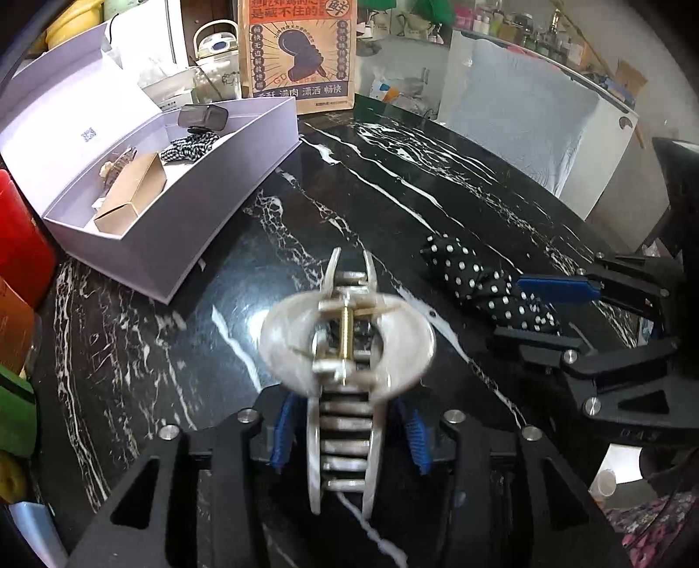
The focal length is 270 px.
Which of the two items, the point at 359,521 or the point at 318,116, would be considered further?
the point at 318,116

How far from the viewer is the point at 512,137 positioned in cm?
58.1

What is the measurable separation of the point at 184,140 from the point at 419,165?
0.897 feet

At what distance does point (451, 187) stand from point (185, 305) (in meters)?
0.237

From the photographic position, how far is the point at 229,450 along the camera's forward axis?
6.0cm

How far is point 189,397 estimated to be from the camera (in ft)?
0.379

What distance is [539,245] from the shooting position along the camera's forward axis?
18.5 cm

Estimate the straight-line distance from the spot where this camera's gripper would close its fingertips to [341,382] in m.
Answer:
0.056

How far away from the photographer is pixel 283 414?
80 mm

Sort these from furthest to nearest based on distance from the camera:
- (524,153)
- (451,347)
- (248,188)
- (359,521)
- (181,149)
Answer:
1. (524,153)
2. (181,149)
3. (248,188)
4. (451,347)
5. (359,521)

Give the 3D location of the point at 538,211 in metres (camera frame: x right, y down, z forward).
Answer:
(0.195, -0.086, 0.215)

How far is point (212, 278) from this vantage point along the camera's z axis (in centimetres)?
15.7

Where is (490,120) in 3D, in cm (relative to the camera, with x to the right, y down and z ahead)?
(43.1, -53.1, 60.1)

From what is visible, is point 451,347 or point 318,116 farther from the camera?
point 318,116

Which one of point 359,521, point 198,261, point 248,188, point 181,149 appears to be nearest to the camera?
point 359,521

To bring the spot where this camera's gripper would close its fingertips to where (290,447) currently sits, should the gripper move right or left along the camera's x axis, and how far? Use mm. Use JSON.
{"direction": "left", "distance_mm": 18}

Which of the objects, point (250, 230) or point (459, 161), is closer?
point (250, 230)

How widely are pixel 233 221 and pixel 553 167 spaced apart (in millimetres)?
827

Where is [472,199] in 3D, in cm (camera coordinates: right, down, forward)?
(11.2, -8.7, 21.3)

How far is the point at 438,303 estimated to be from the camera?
0.495 feet

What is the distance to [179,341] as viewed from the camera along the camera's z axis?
0.434 ft

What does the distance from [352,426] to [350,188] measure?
18.2cm

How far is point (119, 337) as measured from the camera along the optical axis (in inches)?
5.12

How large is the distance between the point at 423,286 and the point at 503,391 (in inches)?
3.08

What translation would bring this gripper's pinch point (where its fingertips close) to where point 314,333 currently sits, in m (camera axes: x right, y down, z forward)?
(-0.010, -0.023, -0.048)

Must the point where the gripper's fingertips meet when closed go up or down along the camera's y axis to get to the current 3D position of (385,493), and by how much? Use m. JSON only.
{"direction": "down", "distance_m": 0.054}

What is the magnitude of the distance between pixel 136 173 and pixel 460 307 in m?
0.291
